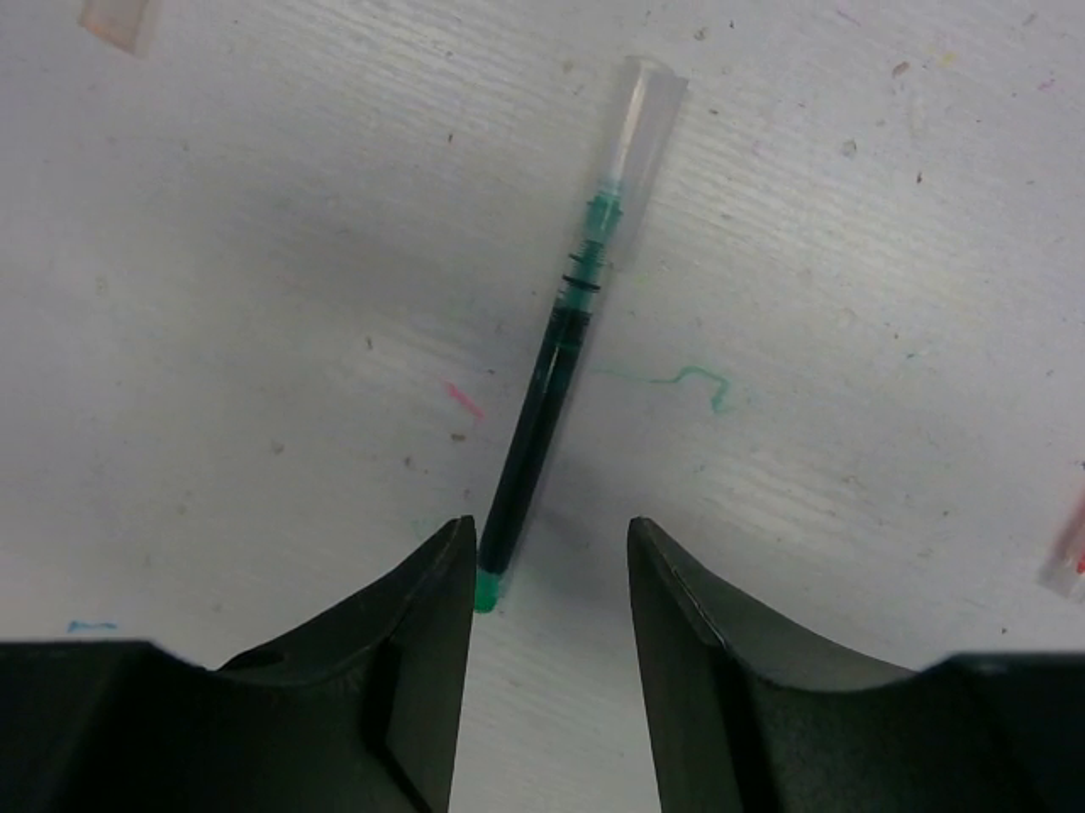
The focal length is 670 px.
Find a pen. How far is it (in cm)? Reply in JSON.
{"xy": [650, 100], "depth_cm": 15.1}
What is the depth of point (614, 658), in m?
0.189
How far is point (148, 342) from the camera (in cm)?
17.6
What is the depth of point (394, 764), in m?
0.076
